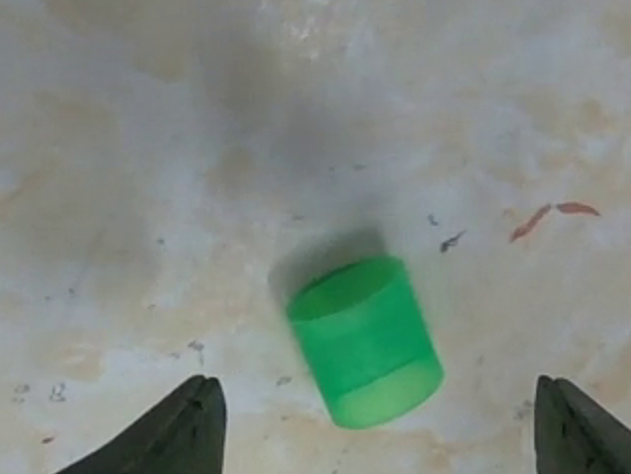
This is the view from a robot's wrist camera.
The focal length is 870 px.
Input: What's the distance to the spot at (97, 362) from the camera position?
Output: The spot at (97, 362) sits about 176 millimeters away.
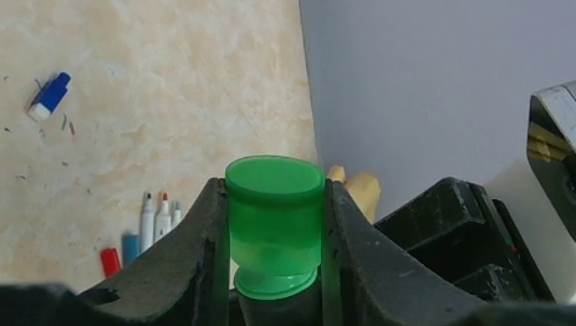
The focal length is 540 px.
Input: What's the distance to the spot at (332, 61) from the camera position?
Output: The spot at (332, 61) sits about 760 millimeters away.
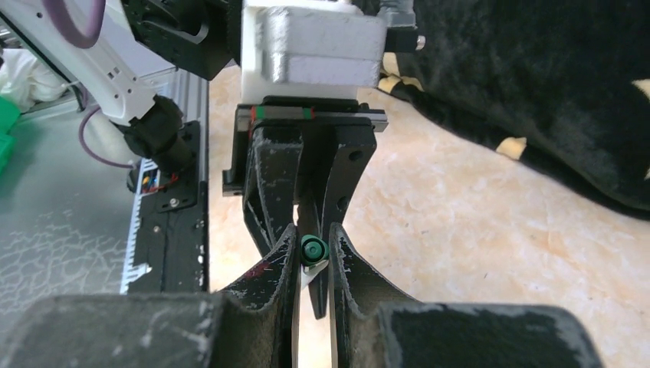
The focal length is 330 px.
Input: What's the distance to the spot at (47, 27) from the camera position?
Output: The spot at (47, 27) sits about 359 millimeters away.
